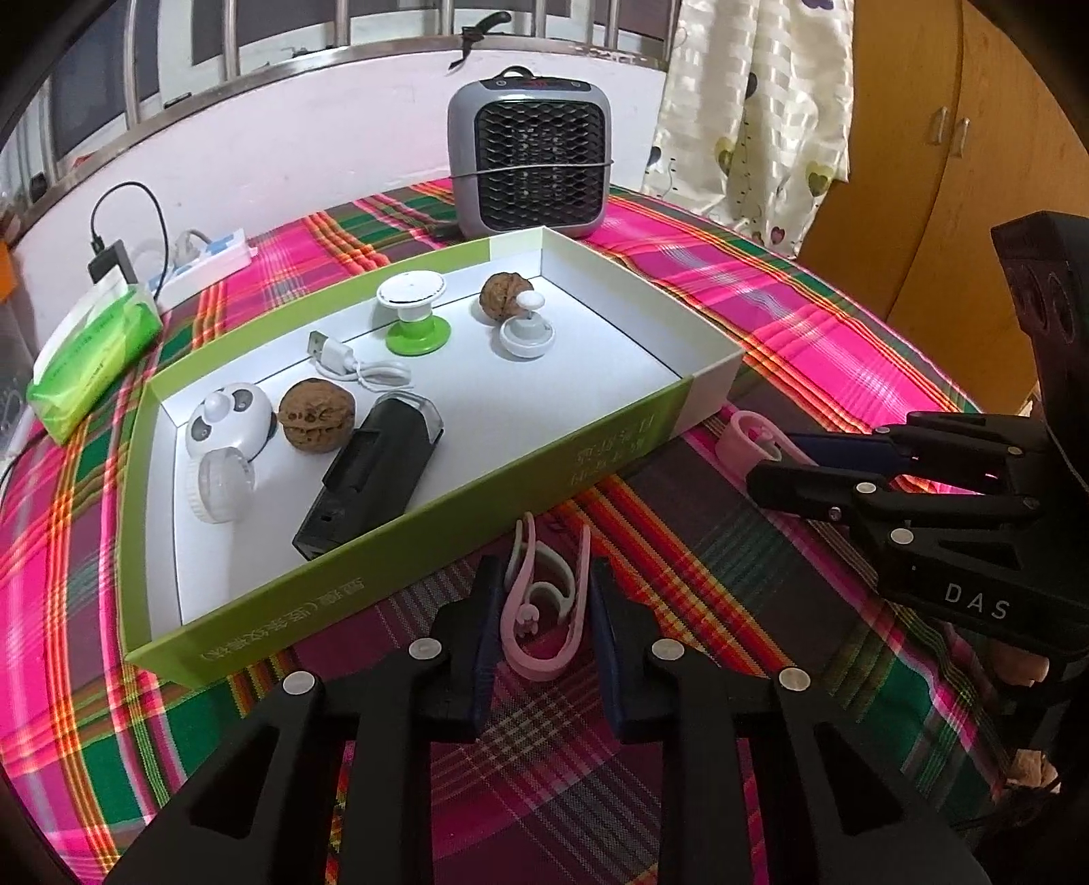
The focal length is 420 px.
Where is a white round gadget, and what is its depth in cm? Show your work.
Pixel: (527, 336)
Edges: (513, 316), (554, 339)
Size in the image = √((554 - 513)² + (339 - 316)²) = 47 px
Real size ≈ 2.2 cm
Depth = focal length × real size / size in the image = 420 × 2.2 / 47 = 19.7 cm
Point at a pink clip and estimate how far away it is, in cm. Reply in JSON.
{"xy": [750, 440], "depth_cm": 14.5}
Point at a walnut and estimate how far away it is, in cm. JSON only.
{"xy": [315, 413], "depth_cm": 13.9}
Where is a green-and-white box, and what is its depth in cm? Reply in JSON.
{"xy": [633, 369], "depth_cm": 19.1}
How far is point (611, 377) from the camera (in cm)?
18.8
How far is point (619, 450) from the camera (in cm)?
14.0
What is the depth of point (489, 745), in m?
0.095
